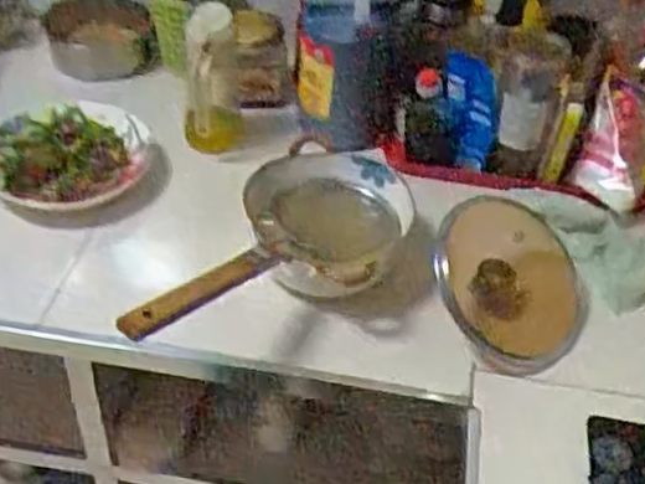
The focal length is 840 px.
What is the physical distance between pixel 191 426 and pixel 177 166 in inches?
12.76

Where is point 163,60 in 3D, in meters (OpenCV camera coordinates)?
(-0.237, -0.271, 1.264)

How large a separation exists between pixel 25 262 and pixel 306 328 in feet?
1.296

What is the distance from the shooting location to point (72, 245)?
1029 mm

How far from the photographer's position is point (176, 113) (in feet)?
3.767

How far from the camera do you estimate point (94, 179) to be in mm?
1048

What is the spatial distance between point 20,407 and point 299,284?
1.271 feet

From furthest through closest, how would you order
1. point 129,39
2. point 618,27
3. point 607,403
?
1. point 129,39
2. point 618,27
3. point 607,403

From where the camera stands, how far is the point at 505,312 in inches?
35.38

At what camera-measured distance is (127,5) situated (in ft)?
4.175

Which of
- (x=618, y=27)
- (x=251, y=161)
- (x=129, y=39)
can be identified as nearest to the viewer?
(x=618, y=27)

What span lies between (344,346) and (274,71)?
1.393ft

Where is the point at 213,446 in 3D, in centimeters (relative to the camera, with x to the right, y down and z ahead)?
(-13.8, 26.0, 107.9)

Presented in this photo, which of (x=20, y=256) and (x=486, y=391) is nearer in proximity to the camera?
(x=486, y=391)

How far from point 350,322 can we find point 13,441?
46.3cm

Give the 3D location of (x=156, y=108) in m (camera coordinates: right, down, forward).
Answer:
(-0.223, -0.179, 1.142)

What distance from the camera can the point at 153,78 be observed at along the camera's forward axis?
119.5 centimetres

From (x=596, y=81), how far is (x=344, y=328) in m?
0.421

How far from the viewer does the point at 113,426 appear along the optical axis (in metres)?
1.057

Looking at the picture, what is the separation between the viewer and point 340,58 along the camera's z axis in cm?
107.9

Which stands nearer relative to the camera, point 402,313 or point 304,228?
point 402,313

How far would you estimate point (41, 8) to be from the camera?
132.0 cm

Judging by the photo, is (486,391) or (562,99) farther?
(562,99)
